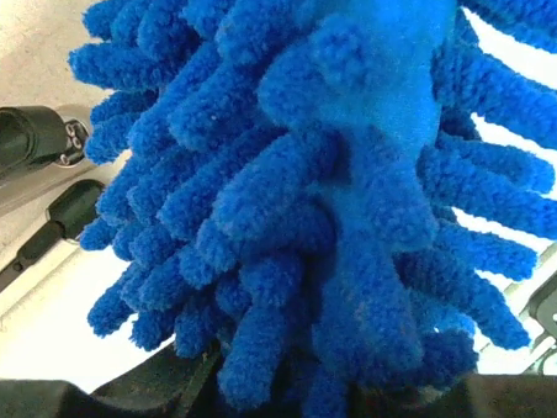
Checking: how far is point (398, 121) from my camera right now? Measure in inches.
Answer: ~3.1 in
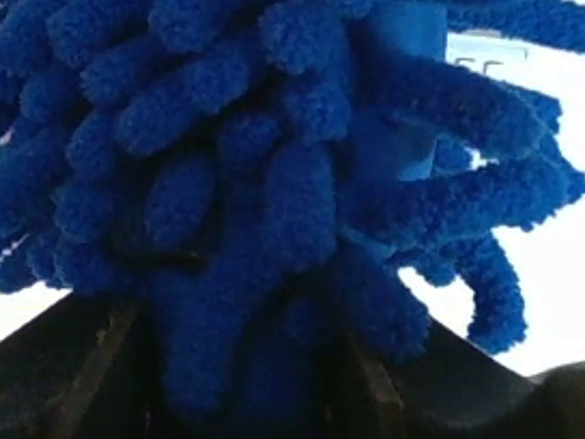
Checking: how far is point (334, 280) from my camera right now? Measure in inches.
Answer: ~3.6 in
